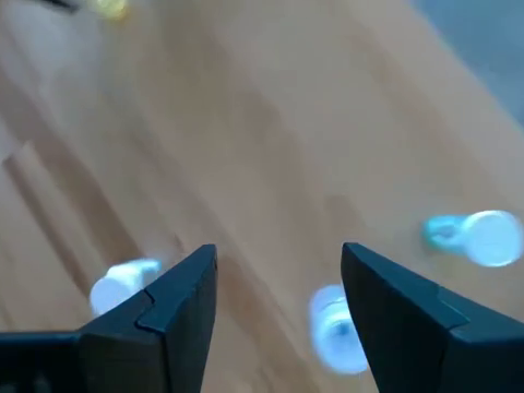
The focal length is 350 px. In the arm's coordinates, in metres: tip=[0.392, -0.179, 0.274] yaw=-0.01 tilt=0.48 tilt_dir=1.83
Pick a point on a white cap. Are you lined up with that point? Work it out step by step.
White cap: at (492, 228)
Spot straight below the gripper: (293, 245)
Offset right in the image ≈ 0.096 m
Offset up in the image ≈ 0.010 m
Image right, in the arm's axes = (cos(yaw), sin(yaw)) = (cos(-0.01), sin(-0.01)) = (1.000, -0.010)
Image up, in the arm's axes = (-sin(yaw), cos(yaw)) = (0.010, 1.000)
Move = offset right × image right + offset up × image up = 0.096 × (1.000, -0.010) + 0.010 × (0.010, 1.000) = (0.096, 0.009) m
Goal = tip + move = (0.392, -0.179) + (0.096, 0.009) = (0.488, -0.170) m
Length of the move = √(0.096² + 0.009²) = 0.096 m
Lined up (within 0.02 m)? 0.096 ≥ 0.02, so no
